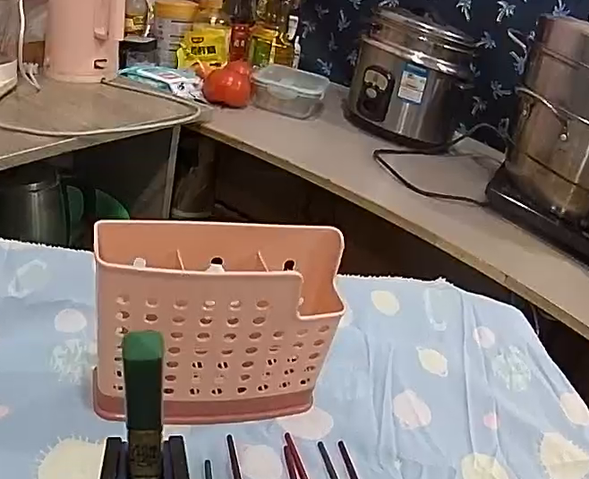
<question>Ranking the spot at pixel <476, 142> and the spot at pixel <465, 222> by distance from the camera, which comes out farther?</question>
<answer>The spot at pixel <476, 142></answer>
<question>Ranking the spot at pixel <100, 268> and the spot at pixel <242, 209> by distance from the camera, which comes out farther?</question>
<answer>The spot at pixel <242, 209></answer>
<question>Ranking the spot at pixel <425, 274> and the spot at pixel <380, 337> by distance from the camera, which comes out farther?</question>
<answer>The spot at pixel <425, 274></answer>
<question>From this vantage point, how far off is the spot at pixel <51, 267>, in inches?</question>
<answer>~20.2 inches</answer>
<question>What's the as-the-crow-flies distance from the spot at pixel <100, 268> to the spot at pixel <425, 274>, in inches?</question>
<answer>~25.0 inches</answer>
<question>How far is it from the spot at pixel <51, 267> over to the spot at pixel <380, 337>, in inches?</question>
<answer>~13.6 inches</answer>
